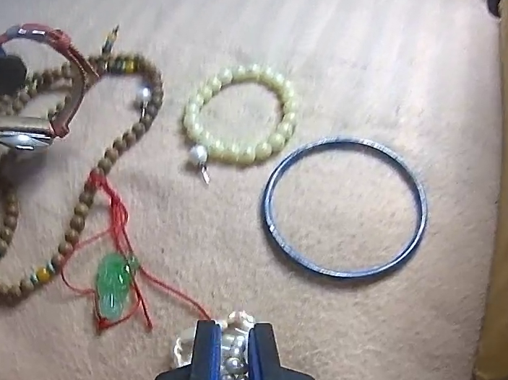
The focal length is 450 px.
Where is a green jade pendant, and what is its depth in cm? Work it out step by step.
Pixel: (115, 270)
Edge pixels: (102, 320), (121, 254)
Span in pixels = √((121 - 102)² + (320 - 254)²) = 69 px
Actual span ≈ 2.9 cm
Distance = focal length × actual span / span in pixels = 450 × 2.9 / 69 = 18.9 cm
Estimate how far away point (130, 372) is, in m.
0.16
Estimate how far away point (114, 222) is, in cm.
19.4
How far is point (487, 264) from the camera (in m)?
0.16
